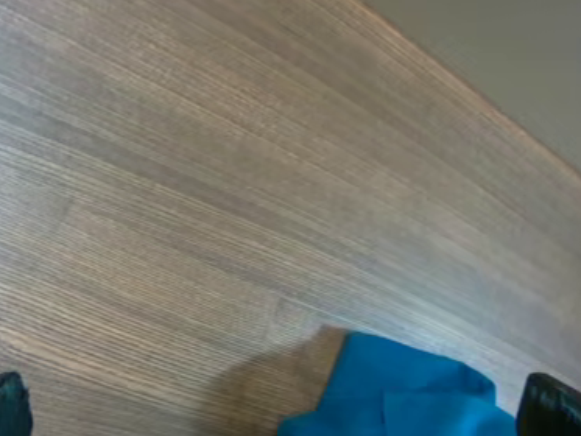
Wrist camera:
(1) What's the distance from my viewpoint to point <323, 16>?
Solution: 445 mm.
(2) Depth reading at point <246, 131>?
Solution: 392 mm.
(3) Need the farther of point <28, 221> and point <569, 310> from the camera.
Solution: Point <569, 310>.
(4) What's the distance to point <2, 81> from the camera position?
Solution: 311 mm.
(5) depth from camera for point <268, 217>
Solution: 392 mm.
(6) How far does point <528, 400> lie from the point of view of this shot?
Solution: 94 mm.
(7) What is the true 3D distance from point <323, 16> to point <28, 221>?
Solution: 296 mm.
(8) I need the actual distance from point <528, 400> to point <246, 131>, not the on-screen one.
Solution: 324 mm.
